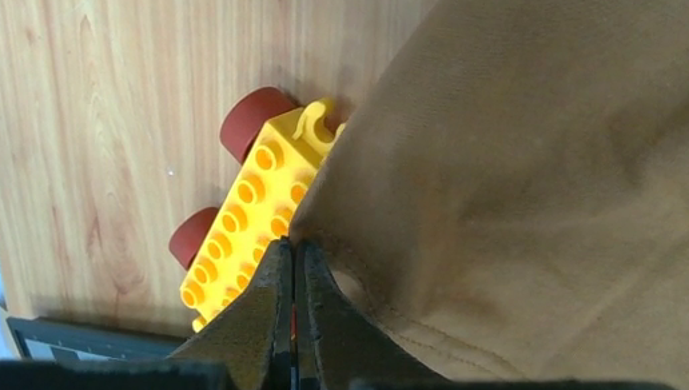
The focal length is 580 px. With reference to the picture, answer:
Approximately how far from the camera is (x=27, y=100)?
11.91 inches

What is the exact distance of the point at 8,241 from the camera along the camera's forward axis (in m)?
0.38

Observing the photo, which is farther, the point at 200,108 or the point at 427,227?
the point at 200,108

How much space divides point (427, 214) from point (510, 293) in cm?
3.8

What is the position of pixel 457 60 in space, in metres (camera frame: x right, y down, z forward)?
(0.030, -0.036, 0.156)

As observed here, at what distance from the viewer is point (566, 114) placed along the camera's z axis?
0.504ft

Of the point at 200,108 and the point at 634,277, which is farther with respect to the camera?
the point at 200,108

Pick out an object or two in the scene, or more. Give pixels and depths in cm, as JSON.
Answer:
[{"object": "yellow toy brick", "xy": [259, 211], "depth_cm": 18.7}, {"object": "tan-brown underwear", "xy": [633, 124], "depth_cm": 14.8}]

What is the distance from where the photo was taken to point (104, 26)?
0.801ft

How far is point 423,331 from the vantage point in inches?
7.71

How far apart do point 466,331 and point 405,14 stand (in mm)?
102

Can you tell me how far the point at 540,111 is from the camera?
0.511 ft

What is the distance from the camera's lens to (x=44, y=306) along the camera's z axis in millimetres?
384

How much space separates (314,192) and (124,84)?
134 mm

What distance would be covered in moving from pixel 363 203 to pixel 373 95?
0.03 meters

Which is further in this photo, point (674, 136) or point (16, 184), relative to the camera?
point (16, 184)

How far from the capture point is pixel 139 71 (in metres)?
0.24

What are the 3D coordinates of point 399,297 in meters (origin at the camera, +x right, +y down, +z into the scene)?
(0.016, 0.031, 0.178)
